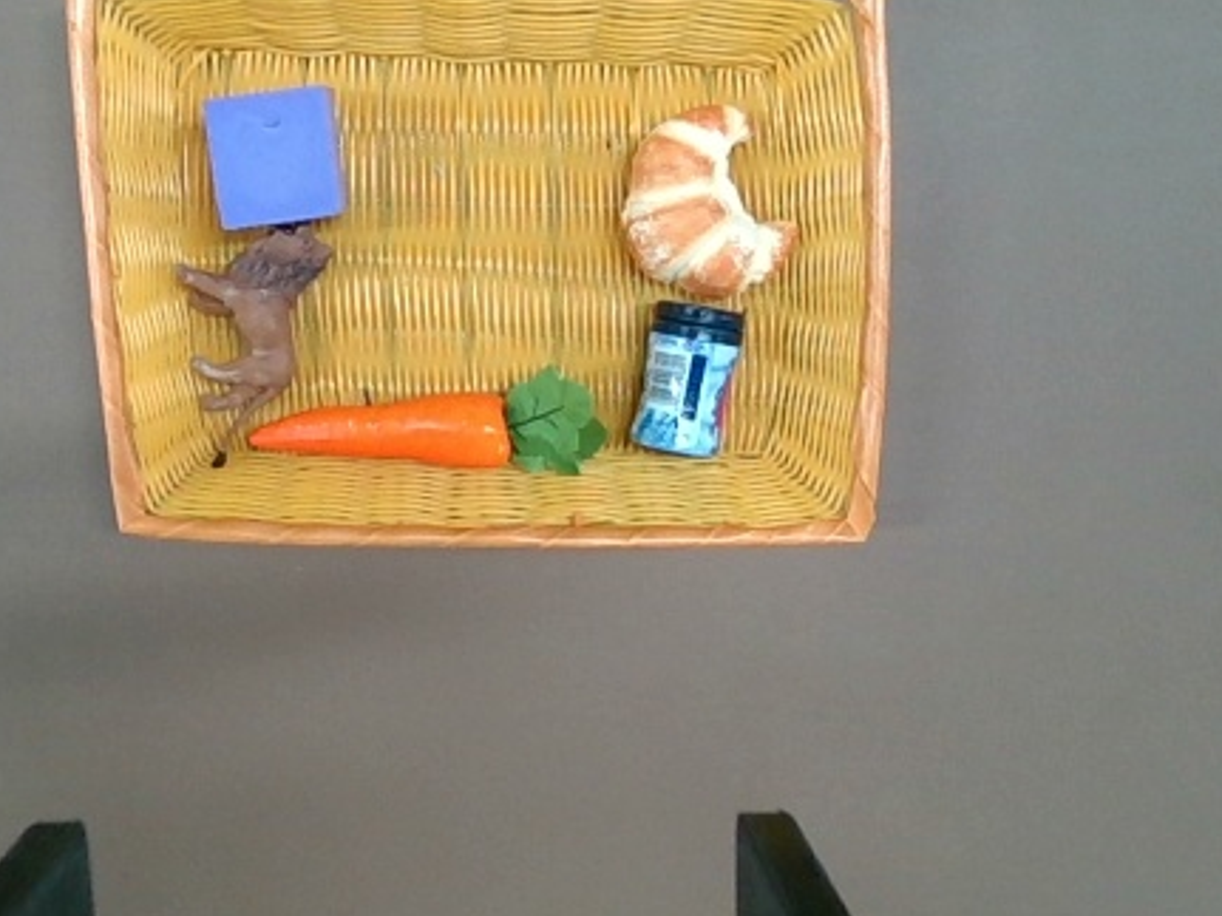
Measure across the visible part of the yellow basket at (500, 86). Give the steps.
Real size ≈ 39.8 cm
Opposite edges: (89, 252), (886, 252)
Size in pixels = 886 − 89 = 797 px
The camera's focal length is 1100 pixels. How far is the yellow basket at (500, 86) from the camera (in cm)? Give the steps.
Distance from the camera = focal length × real size ÷ size in pixels = 1100 × 39.8 ÷ 797 = 54.9 cm
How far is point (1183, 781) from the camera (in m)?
0.659
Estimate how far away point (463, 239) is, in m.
0.602
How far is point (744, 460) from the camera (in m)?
0.618
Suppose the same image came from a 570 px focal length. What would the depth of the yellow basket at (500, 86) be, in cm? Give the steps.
Distance from the camera = focal length × real size ÷ size in pixels = 570 × 39.8 ÷ 797 = 28.5 cm
